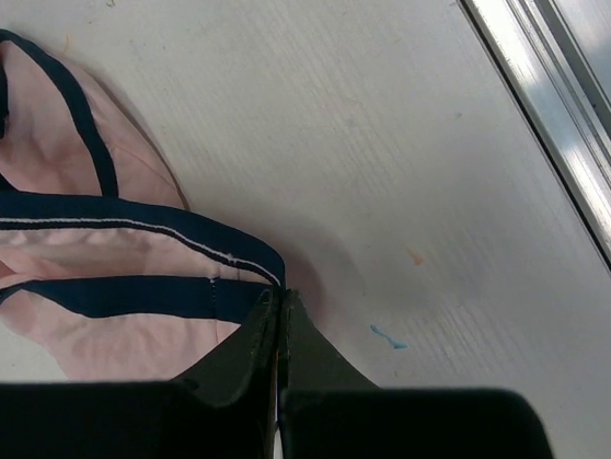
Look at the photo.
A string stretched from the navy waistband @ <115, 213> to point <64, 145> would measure 5.4 centimeters.
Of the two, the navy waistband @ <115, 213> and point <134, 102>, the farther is point <134, 102>.
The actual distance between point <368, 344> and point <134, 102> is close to 14.6 centimeters.
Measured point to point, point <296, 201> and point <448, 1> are 8.9 centimeters apart.
